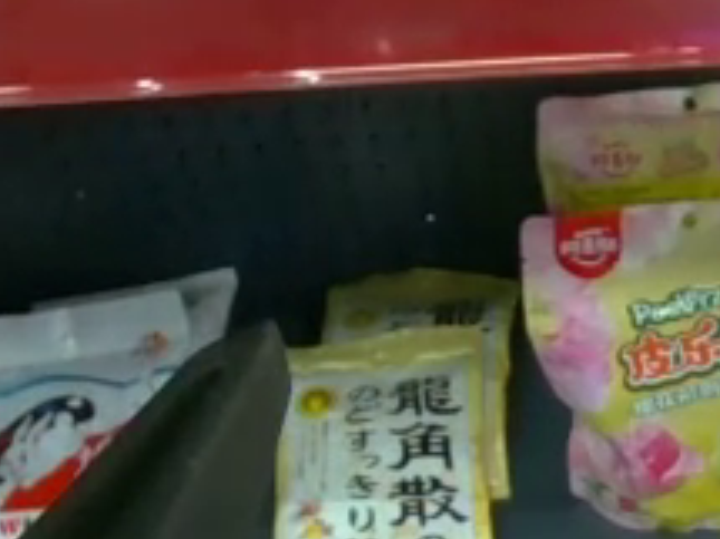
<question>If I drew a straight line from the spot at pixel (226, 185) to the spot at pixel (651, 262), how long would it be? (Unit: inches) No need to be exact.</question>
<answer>Close to 13 inches.</answer>
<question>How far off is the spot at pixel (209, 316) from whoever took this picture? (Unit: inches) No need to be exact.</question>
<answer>It's about 30 inches away.</answer>
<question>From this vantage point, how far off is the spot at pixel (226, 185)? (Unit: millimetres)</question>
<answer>Depth: 764 millimetres.</answer>
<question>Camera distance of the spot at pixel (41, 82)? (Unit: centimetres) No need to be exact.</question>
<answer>I'd say 32 centimetres.</answer>
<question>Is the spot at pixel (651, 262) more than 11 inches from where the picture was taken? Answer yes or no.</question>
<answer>Yes</answer>
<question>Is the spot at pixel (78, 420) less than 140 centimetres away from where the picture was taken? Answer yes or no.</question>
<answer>Yes</answer>
